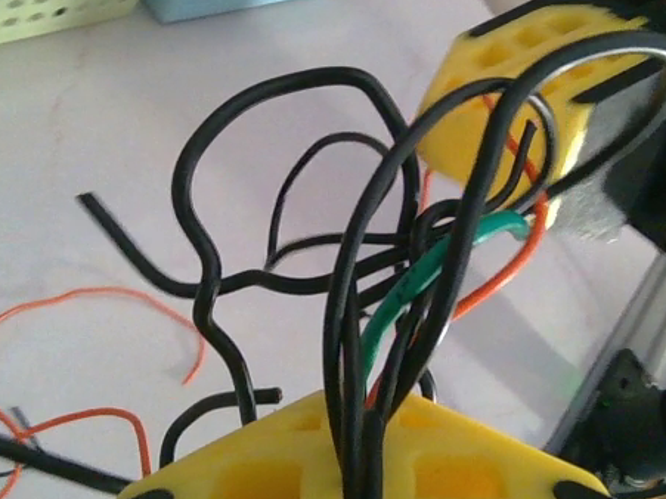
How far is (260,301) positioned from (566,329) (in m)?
0.30

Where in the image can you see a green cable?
(417,273)

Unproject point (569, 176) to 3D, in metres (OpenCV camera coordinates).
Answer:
(0.057, -0.018, 0.138)

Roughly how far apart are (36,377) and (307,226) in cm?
18.7

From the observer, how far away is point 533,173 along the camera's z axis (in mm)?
136

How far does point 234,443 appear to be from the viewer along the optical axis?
0.08m

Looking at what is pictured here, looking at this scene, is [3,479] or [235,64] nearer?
[3,479]

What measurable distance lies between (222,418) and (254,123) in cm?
20.0

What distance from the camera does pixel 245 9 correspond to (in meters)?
0.45

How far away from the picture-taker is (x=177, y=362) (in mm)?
314

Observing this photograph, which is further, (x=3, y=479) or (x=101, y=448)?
(x=101, y=448)

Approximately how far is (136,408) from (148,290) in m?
0.06

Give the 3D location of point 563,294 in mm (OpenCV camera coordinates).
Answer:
(214, 41, 535)

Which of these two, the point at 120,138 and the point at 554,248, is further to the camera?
the point at 554,248

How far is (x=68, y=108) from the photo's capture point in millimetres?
332

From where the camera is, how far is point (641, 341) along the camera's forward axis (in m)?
0.58

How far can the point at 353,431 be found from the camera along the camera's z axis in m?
0.07

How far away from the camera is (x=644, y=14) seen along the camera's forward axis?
0.490 feet
